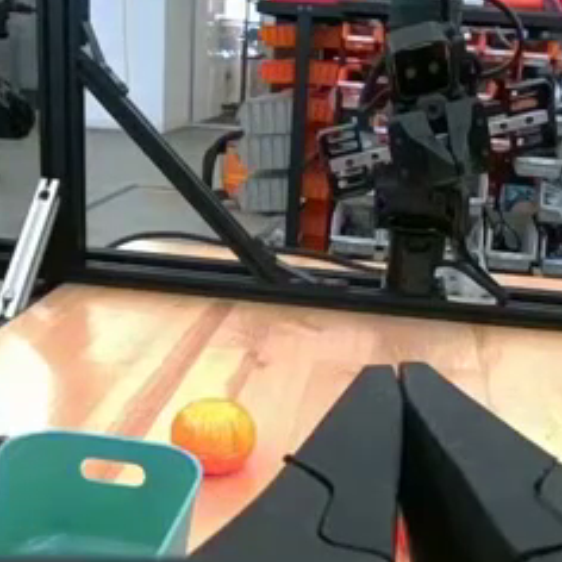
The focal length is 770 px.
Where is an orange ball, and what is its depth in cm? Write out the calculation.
Position in the image: (210, 425)
Edges: (186, 405), (244, 458)
Apparent size = √((244 - 186)² + (458 - 405)²) = 79 px
Actual size ≈ 4.8 cm
Depth = focal length · actual size / apparent size = 770 · 4.8 / 79 = 46.8 cm
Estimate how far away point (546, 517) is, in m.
0.062
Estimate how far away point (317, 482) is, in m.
0.069
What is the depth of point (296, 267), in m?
0.800
